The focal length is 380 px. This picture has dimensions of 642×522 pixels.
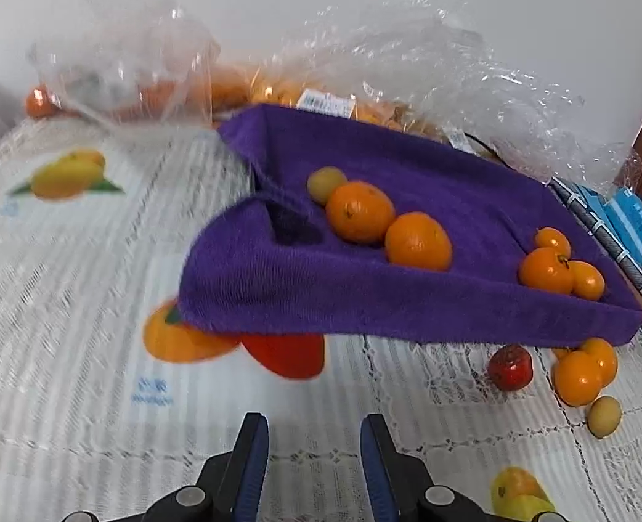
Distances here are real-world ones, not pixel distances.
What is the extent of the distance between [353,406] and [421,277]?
6.5cm

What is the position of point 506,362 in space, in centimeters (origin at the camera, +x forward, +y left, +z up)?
(17.1, -9.5, -4.8)

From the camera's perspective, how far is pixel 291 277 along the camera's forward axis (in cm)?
15.5

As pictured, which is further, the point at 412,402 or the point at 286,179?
the point at 286,179

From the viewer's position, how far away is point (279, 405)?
0.140 m

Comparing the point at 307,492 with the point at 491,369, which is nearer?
the point at 307,492

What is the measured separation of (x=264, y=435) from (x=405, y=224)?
0.463 ft

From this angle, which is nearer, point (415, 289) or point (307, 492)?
point (307, 492)

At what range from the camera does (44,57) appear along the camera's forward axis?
0.205 m

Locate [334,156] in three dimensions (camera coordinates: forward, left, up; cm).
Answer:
(31.6, -1.1, 9.0)

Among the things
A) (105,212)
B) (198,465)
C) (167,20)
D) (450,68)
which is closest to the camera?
(198,465)

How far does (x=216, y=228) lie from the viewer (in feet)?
0.524

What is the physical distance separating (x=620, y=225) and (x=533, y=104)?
7.95 inches

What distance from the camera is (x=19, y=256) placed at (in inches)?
6.30

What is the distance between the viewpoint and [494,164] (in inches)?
14.36

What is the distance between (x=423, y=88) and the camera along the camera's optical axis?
42.4 centimetres

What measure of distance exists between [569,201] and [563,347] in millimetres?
217

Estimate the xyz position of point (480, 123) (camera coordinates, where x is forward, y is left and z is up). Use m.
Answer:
(0.439, -0.203, 0.185)

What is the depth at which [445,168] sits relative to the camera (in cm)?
35.5

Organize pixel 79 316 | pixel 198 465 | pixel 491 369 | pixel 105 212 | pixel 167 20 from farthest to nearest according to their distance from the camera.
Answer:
pixel 167 20 → pixel 105 212 → pixel 491 369 → pixel 79 316 → pixel 198 465

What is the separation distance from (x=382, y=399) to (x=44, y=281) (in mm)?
175

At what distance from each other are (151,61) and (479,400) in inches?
13.19

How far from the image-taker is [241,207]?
0.170 metres
